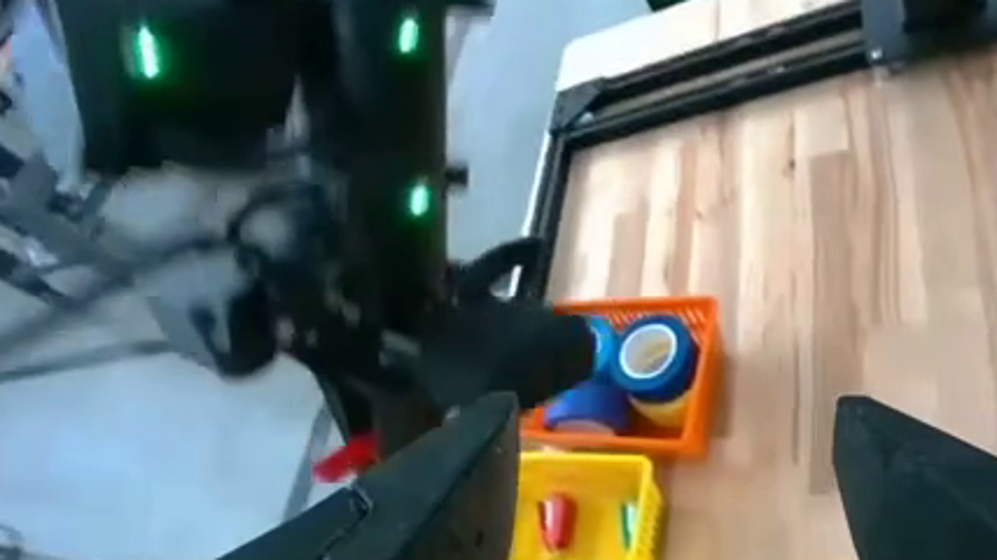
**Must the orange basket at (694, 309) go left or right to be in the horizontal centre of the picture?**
left

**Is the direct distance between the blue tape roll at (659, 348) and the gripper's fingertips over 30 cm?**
yes

